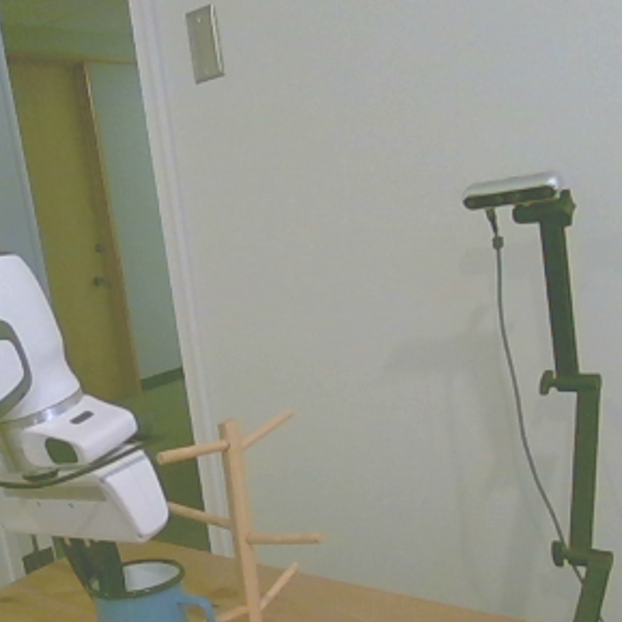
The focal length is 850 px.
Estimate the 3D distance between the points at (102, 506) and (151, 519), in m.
0.04
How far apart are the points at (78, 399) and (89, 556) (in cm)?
14.8
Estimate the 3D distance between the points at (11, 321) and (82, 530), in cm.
19.2
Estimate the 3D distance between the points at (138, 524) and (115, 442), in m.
0.07
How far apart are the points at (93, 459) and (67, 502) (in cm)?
8.2
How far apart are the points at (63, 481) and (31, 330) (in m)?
0.13
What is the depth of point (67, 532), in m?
0.76
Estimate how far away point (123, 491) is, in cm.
68.0
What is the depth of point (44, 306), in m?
0.69
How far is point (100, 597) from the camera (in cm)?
78.6
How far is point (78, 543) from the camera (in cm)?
76.6
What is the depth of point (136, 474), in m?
0.69
